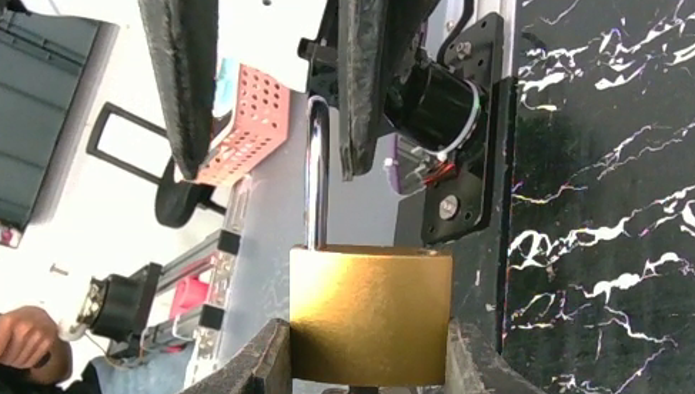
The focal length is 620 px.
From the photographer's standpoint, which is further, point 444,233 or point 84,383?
point 84,383

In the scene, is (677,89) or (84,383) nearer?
(677,89)

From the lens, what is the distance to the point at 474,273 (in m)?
0.432

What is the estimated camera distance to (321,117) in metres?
0.149

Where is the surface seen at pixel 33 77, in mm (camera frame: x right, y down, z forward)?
(-1050, -394, 2228)

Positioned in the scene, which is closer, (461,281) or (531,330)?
(531,330)

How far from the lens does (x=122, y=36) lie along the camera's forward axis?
2.424 m

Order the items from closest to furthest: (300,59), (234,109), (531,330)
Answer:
(531,330) → (300,59) → (234,109)

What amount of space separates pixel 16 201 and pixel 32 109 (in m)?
0.327

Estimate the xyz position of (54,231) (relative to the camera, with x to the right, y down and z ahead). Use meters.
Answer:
(-0.951, 0.119, 2.108)

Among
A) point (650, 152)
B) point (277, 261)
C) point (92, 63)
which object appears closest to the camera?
point (650, 152)

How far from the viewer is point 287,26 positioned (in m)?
0.420

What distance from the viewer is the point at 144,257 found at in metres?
2.179

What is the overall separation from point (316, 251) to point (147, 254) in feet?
7.093

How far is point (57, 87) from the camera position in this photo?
2255mm

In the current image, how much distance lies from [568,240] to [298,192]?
1.426 feet

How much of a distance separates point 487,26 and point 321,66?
180mm

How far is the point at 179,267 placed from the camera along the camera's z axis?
1.016 meters

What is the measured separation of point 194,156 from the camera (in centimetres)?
13.8

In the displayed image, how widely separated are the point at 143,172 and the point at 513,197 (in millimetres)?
1903

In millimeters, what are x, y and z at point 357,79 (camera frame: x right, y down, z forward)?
(2, -24, 133)

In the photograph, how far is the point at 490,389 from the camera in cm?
9.2

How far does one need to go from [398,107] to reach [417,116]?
0.019m
